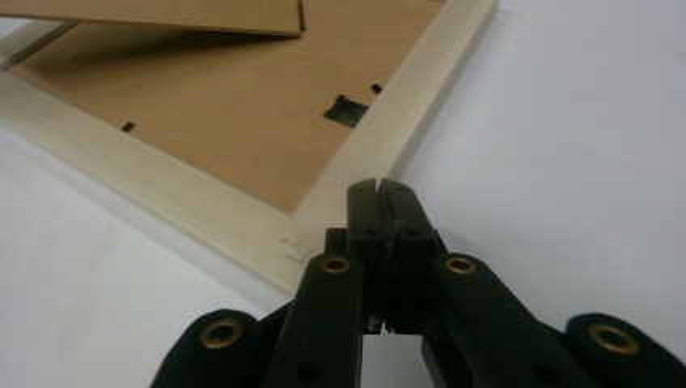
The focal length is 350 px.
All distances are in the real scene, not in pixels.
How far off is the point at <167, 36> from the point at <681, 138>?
about 0.268 m
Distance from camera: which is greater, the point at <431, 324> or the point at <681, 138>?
the point at <681, 138>
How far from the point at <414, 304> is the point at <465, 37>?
about 0.158 m
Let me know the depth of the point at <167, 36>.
about 0.208 m
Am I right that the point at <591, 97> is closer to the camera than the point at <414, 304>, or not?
no
